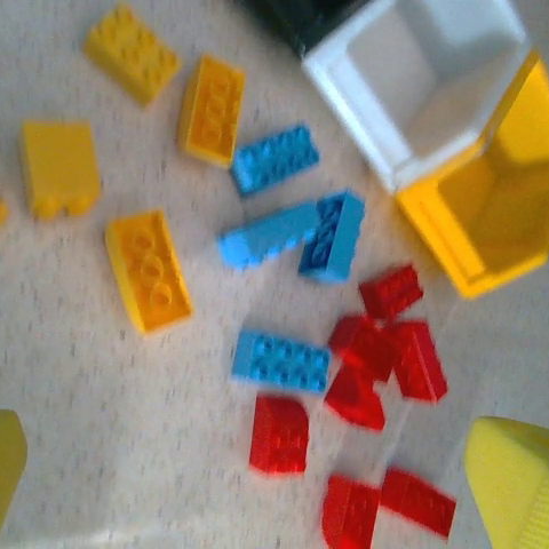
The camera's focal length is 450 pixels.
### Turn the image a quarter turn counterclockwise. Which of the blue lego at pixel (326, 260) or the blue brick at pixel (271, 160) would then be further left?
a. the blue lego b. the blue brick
b.

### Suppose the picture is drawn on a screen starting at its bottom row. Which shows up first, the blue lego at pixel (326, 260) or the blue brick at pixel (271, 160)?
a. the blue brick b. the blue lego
b.

